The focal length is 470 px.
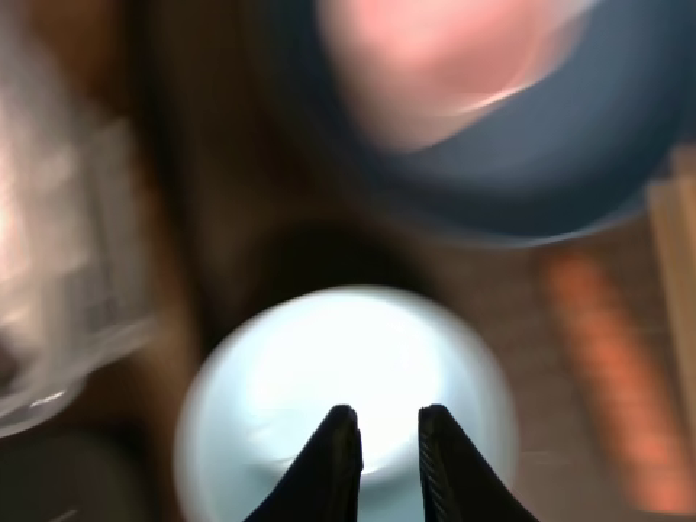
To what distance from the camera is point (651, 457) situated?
0.208 metres

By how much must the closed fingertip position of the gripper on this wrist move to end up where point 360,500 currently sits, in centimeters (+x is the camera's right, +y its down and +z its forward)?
(-0.1, 8.1, 12.9)

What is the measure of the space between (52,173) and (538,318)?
23.9cm

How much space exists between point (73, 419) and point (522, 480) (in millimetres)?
215

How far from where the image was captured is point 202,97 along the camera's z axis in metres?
0.233

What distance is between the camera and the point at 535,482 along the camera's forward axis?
0.228m

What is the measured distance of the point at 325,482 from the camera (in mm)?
64

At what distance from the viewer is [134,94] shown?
232 millimetres

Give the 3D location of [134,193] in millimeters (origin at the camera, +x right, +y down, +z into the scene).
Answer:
(-99, -32, 229)

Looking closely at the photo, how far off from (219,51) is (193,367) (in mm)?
152

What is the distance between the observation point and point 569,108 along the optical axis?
0.236 m

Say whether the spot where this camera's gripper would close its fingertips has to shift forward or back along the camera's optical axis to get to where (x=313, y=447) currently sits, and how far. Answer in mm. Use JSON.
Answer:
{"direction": "back", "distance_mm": 21}

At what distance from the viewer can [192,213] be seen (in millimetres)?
229

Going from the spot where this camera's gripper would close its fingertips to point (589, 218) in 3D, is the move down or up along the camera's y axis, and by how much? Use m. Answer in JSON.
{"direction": "up", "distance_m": 0.052}

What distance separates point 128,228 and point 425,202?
0.138 meters

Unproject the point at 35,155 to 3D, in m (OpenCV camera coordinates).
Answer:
(-0.139, -0.047, 0.222)

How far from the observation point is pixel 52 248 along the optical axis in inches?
8.46

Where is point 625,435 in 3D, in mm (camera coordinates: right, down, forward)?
(135, 85, 216)

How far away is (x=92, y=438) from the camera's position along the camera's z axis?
22.3 cm

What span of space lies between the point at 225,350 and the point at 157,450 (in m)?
0.055

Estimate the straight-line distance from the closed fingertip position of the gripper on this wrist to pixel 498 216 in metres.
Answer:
0.138

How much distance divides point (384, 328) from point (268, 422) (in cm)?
7.0
